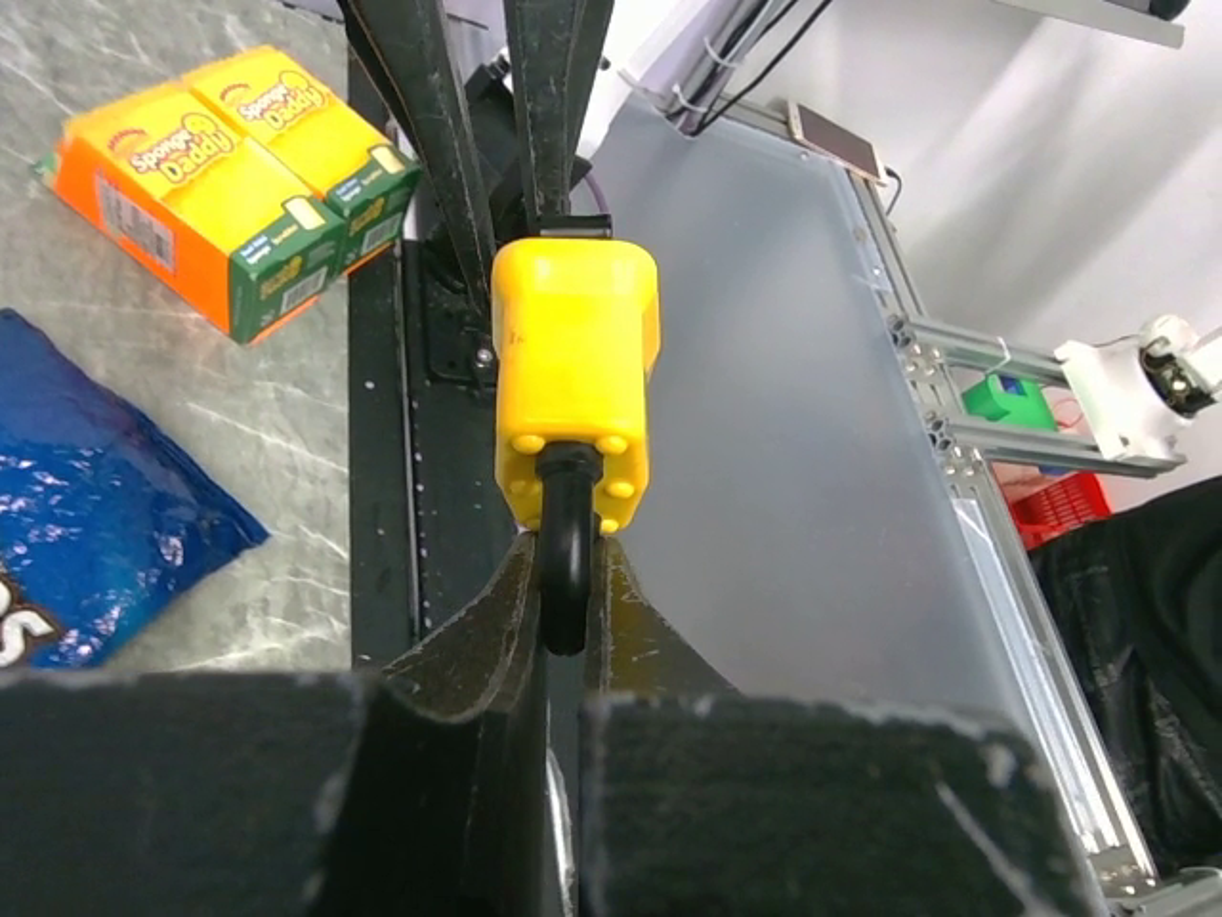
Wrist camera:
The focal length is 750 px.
Question: Please check if the orange box @ (193, 199)'s width goes beyond 6.1 inches. Yes or no?
Answer: No.

Question: Tell me how far into the scene the blue chip bag @ (117, 524) sits, measured from the camera. (Unit: inches)
Answer: 13.2

Question: I want to know how far the orange box @ (193, 199) is from the camera. (Unit: inches)
Answer: 15.4

